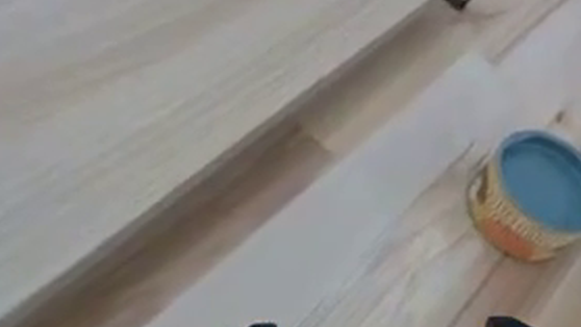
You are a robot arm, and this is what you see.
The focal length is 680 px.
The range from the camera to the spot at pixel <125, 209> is 25.9 centimeters.
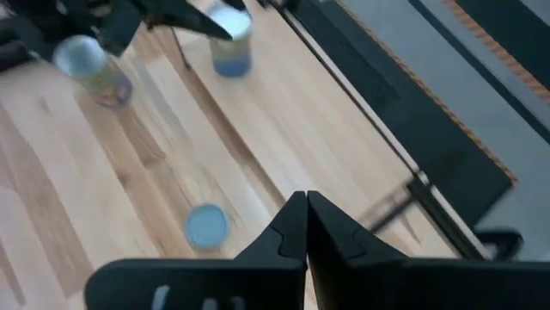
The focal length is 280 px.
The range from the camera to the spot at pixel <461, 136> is 152.2 centimeters.
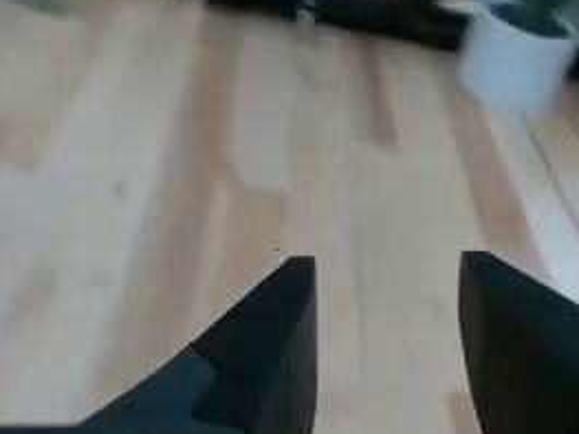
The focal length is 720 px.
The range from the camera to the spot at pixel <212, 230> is 43.0 centimeters.
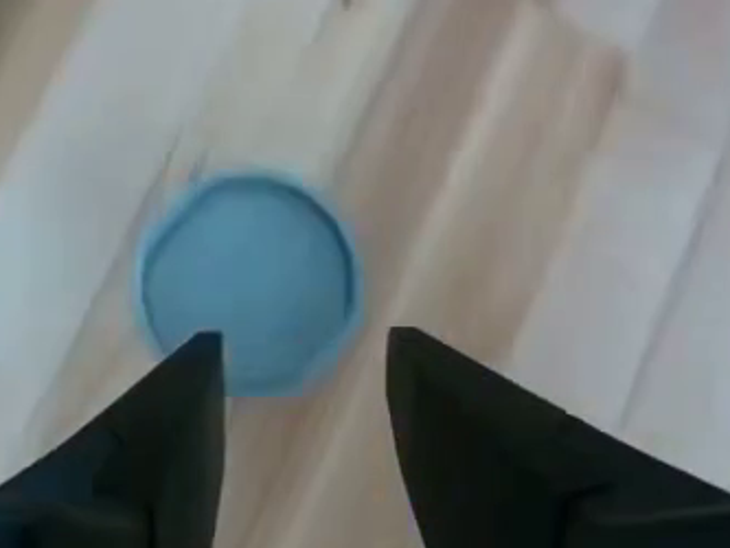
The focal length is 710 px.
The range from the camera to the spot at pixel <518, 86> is 25.8 centimeters.
